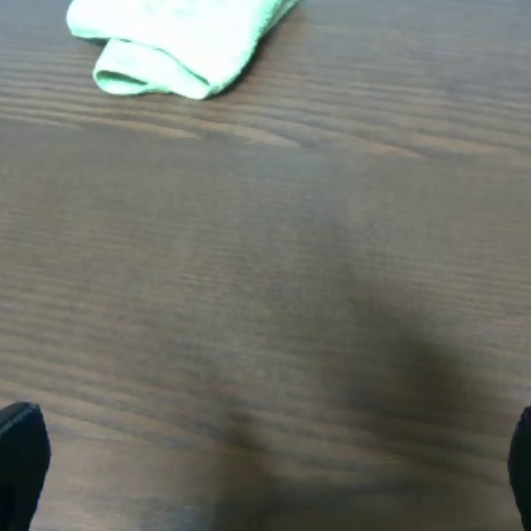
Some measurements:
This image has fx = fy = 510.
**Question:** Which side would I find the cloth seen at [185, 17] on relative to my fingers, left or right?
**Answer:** left

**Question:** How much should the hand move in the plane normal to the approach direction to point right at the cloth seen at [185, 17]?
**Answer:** 60 millimeters to the left and 63 millimeters up

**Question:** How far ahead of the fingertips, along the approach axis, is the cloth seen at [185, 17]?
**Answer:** approximately 302 millimeters

